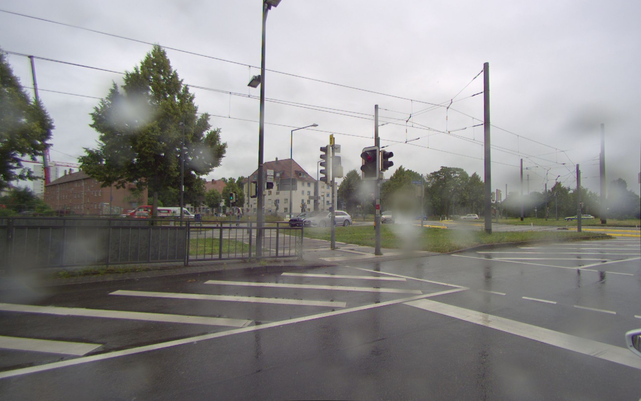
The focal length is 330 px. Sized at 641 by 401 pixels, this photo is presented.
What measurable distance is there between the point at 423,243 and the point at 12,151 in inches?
1164

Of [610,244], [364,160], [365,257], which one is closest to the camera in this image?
[365,257]

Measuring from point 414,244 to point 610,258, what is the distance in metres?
5.39

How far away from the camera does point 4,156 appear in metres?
23.5

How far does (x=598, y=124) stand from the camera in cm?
2915

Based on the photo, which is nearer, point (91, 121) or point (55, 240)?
point (55, 240)

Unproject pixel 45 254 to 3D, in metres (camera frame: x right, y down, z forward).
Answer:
(-4.96, 0.89, 5.88)

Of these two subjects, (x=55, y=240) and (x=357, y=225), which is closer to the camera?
(x=55, y=240)

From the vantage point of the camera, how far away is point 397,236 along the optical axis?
15.5m

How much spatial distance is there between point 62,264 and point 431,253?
29.4 ft

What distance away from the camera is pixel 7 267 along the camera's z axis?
18.5 feet

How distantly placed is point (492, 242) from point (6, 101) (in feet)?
97.7

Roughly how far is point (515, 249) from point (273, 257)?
796 cm

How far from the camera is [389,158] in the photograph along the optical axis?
9794mm

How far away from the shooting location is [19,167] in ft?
79.4

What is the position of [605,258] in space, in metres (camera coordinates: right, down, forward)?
(7.79, 1.46, 9.07)

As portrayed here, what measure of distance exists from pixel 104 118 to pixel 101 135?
130 cm

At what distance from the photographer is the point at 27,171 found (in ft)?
80.1

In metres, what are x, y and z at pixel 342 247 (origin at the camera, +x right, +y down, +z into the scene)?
(0.68, 1.50, 11.54)

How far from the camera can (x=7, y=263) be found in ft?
18.2

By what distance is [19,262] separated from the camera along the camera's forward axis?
5698mm

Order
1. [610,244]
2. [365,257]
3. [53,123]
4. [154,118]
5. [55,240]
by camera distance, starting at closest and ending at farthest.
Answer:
1. [55,240]
2. [365,257]
3. [610,244]
4. [154,118]
5. [53,123]

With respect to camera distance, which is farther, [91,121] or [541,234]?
[91,121]
